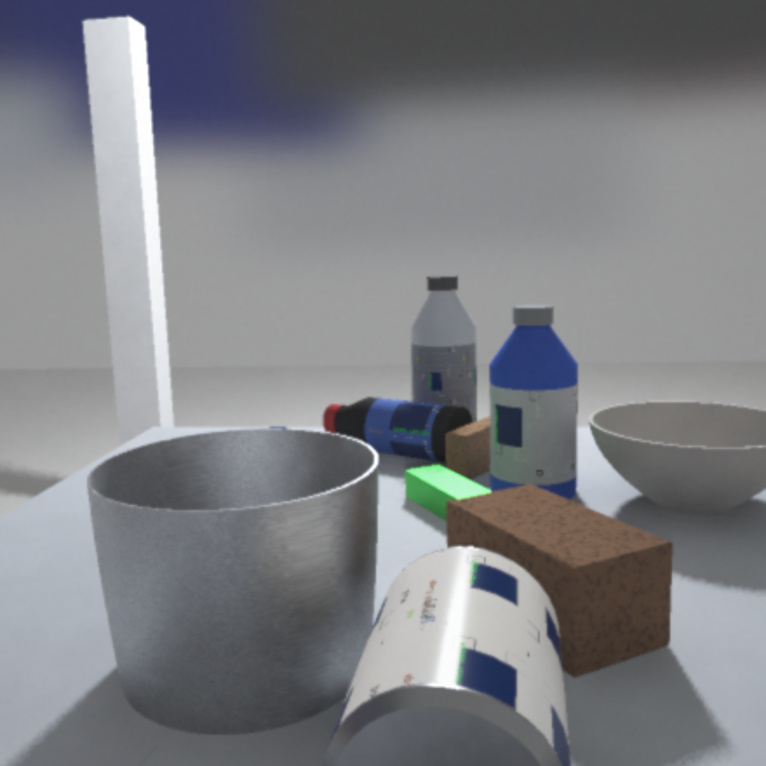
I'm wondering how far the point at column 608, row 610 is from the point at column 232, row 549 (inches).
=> 7.0
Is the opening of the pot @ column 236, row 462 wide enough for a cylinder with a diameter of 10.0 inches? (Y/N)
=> N.
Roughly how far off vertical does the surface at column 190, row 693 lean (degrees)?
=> 5
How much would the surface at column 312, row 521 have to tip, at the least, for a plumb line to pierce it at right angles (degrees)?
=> 89
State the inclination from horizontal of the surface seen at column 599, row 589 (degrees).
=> 90
